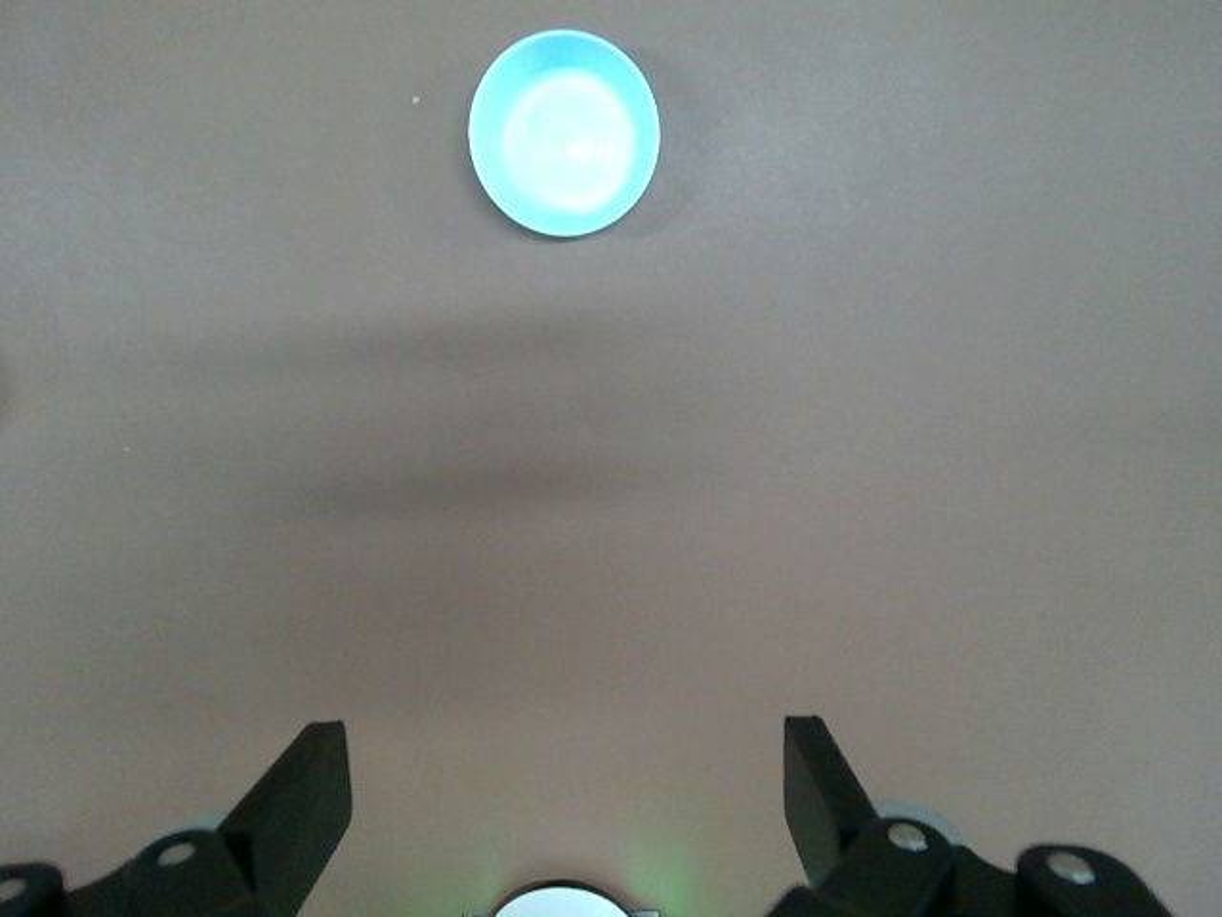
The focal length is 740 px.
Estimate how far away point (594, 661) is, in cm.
61.8
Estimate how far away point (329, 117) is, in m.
0.50
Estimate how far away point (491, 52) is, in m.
0.49
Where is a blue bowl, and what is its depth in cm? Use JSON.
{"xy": [562, 132], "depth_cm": 49.7}
